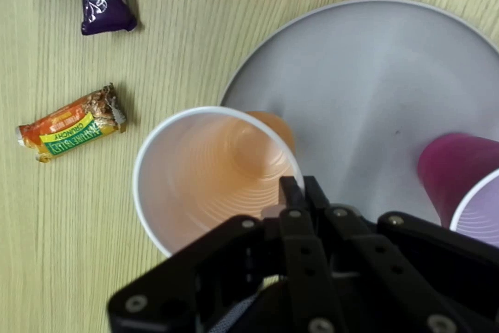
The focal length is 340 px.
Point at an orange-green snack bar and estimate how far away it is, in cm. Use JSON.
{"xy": [72, 124], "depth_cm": 33.4}
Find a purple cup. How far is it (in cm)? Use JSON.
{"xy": [456, 171], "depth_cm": 20.2}
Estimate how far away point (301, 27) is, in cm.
28.8
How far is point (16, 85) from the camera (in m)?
0.364
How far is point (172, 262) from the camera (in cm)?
10.1
